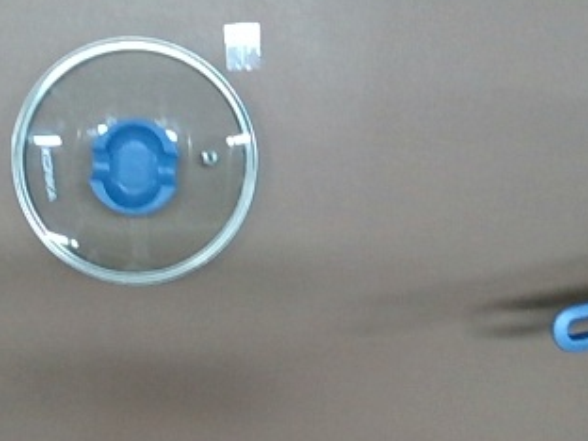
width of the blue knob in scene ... 2.3 inches
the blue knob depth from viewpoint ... 19.6 inches
